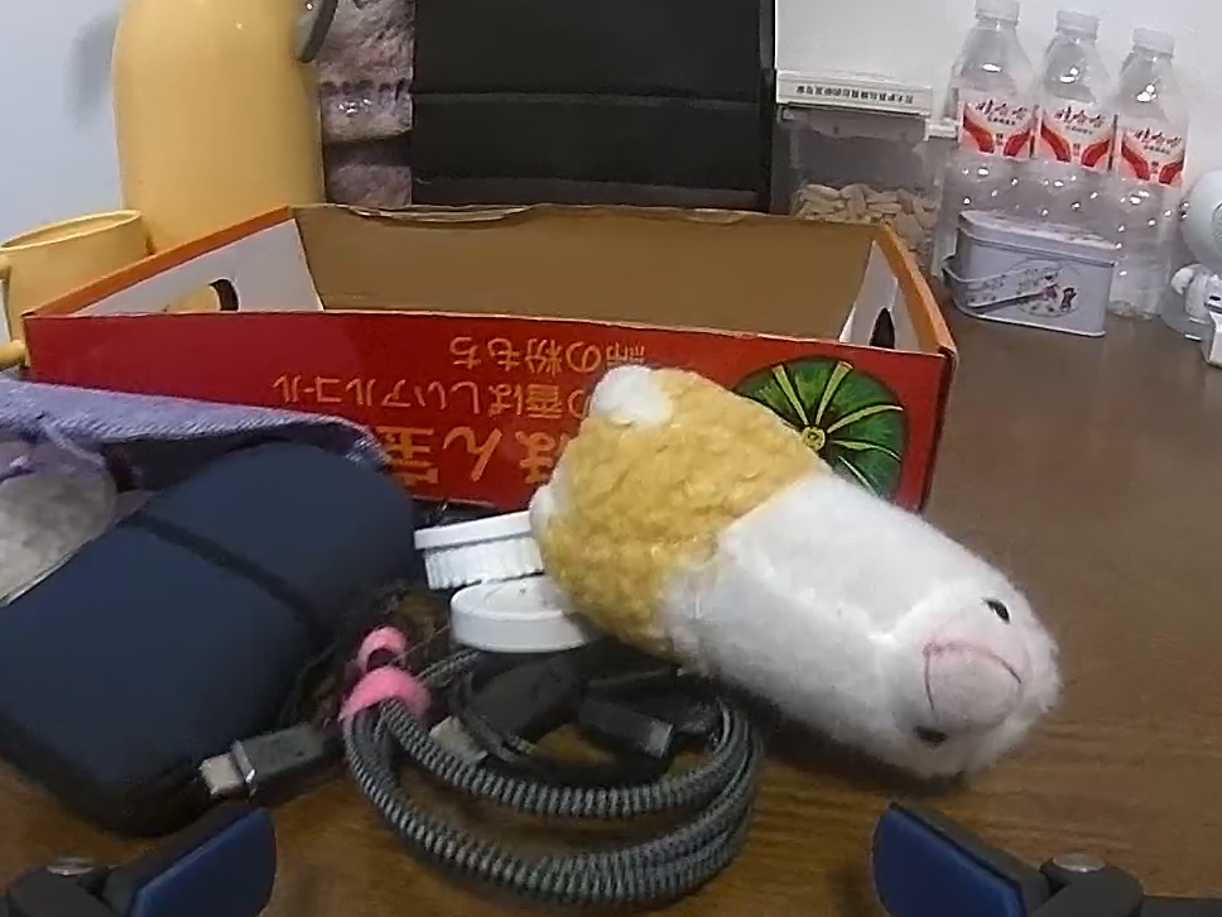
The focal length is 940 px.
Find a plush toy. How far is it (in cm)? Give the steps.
Position in the image: (782, 566)
Edges: (748, 695), (854, 481)
Apparent size = √((854 − 748)² + (695 − 481)²) = 239 px
Real size ≈ 4.9 cm
Depth = focal length × real size / apparent size = 940 × 4.9 / 239 = 19.3 cm
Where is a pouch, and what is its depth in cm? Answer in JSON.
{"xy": [163, 644], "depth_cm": 20.1}
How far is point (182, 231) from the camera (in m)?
0.53
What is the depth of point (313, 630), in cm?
22.3
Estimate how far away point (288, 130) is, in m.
0.53
